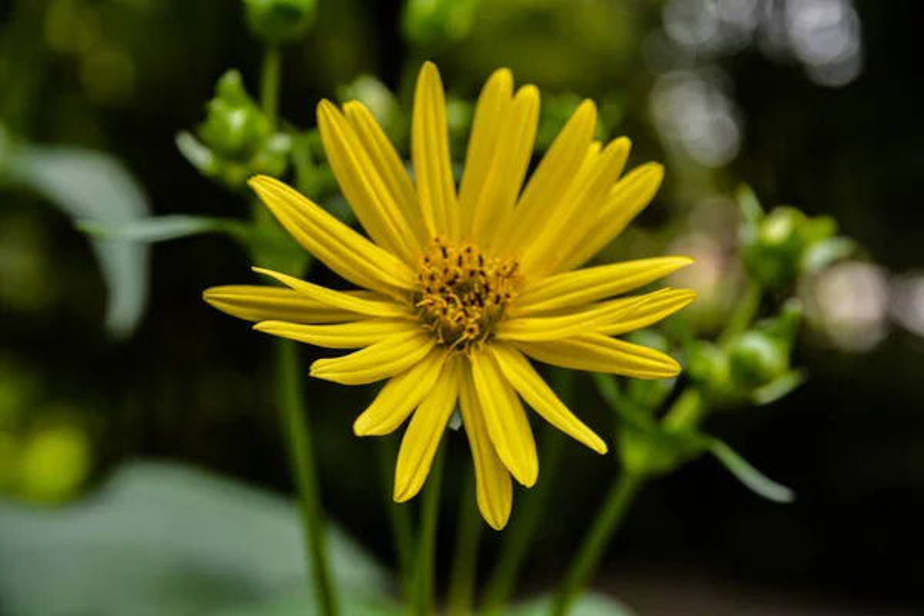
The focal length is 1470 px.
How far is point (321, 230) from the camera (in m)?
0.230
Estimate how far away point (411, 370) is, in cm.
23.3
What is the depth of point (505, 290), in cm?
24.8
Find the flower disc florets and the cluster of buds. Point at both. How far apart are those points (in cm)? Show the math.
Flower disc florets: at (462, 291), depth ≈ 24.8 cm
Cluster of buds: at (234, 137), depth ≈ 24.2 cm
Offset in the image plane ≈ 4.5 cm
Depth offset = 24.8 − 24.2 = 0.6 cm
Total distance = √(offset in the image plane² + depth offset²) = √(4.5² + 0.6²) = 4.5 cm
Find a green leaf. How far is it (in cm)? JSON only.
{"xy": [165, 228], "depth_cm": 24.0}
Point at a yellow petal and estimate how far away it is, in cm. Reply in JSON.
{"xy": [593, 284], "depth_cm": 23.5}
